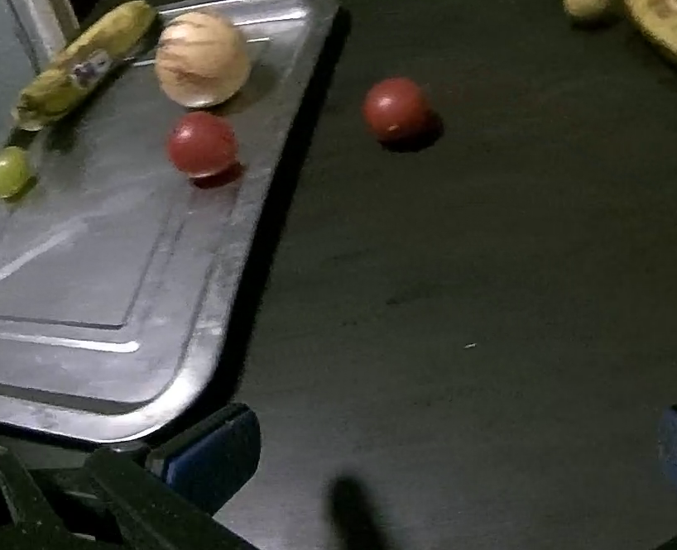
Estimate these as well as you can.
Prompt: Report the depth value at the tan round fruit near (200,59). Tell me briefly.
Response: About 29.6 centimeters from the camera.

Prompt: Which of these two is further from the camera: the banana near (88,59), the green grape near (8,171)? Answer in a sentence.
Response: My answer is the banana.

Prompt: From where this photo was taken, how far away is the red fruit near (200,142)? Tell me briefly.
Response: 27.3 centimeters.

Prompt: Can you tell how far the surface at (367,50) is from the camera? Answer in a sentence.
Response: That's 33.7 centimeters.

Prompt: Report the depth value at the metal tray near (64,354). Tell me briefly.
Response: Looks like 24.6 centimeters.

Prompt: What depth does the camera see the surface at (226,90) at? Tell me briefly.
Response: 31.3 centimeters.

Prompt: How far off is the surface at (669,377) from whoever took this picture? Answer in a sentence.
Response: The depth is 18.4 centimeters.

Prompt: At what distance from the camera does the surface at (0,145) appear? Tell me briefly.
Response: 33.8 centimeters.

